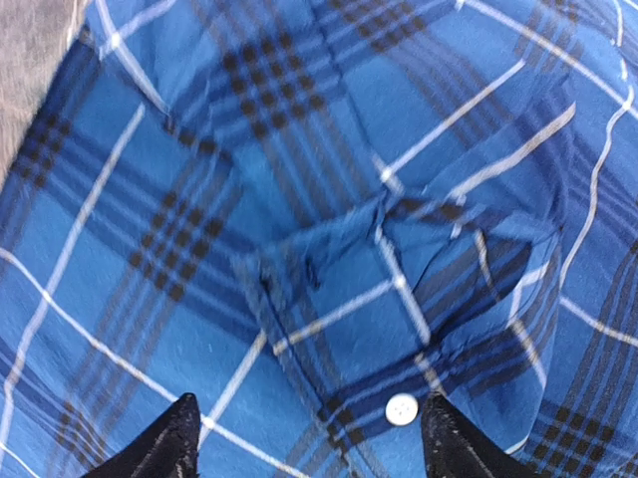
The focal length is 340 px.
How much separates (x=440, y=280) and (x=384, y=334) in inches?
1.21

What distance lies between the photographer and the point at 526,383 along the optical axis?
0.391 ft

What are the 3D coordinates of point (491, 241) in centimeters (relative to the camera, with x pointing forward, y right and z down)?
(12.3, 7.2, 0.1)

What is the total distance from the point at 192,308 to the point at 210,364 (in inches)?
1.00

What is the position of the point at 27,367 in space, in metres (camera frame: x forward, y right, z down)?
(0.137, -0.159, 0.072)

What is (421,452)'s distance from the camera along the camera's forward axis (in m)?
0.123

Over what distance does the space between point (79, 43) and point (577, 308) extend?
0.961 feet

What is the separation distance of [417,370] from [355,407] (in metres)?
0.029

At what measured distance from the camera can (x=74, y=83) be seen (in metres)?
0.150

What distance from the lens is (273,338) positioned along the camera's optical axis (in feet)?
0.439

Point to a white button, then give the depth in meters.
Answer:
[402,408], 0.125 meters

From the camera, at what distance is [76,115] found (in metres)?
0.151

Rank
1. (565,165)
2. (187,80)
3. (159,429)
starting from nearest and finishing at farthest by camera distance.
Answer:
(159,429), (565,165), (187,80)

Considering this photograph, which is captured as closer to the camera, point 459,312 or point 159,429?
point 159,429

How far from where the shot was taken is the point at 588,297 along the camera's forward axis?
4.93 inches

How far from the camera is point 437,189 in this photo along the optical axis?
0.127 meters

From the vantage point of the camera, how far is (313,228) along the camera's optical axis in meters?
0.131
